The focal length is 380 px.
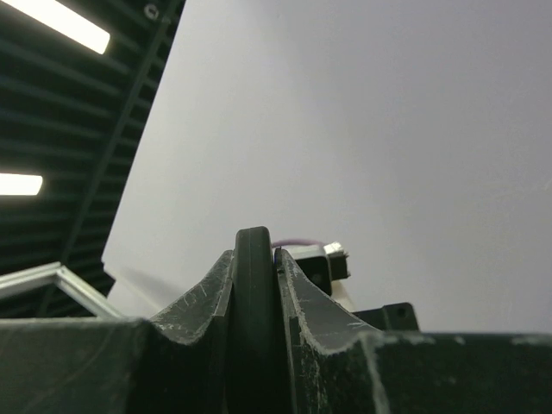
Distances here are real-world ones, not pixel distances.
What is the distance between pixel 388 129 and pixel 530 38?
252 mm

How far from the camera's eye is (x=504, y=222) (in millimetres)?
639

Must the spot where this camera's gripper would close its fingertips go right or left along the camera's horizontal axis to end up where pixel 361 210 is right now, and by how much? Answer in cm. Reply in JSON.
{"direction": "right", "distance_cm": 17.0}

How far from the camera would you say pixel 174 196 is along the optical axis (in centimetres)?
89.9

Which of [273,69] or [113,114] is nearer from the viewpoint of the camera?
[273,69]

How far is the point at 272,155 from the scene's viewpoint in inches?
30.76

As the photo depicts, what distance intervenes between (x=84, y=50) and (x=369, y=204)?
2437mm

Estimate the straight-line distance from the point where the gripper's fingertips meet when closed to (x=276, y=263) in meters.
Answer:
0.015

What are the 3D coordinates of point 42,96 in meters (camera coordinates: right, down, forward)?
(-1.445, -0.686, 2.245)

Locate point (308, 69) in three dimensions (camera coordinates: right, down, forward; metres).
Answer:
(0.062, -0.268, 0.735)

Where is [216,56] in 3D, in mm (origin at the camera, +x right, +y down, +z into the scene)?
(-129, -326, 808)

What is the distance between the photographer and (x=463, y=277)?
2.181ft

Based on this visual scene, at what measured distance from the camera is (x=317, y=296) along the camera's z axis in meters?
0.109

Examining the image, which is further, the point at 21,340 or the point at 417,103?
the point at 417,103

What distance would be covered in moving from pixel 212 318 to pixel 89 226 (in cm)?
317.8

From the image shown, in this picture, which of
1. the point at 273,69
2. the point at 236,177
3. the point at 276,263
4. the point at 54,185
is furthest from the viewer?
the point at 54,185

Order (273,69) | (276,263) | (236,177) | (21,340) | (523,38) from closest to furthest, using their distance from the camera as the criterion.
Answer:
(21,340) < (276,263) < (523,38) < (273,69) < (236,177)

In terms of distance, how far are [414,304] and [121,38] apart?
2.751 meters

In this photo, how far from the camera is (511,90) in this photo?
62.2 cm

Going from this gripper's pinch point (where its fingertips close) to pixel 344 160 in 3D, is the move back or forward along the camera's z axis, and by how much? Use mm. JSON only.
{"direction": "forward", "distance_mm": 575}

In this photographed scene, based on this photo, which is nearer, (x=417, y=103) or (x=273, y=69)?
(x=417, y=103)

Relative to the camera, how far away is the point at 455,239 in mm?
664

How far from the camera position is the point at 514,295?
641 millimetres

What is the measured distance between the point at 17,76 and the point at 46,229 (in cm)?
106.2

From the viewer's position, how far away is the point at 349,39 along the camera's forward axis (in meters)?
0.700

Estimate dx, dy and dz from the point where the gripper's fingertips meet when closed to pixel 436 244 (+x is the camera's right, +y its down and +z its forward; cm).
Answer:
(29.4, 3.9, 52.8)

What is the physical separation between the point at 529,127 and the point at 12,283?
1.037 metres
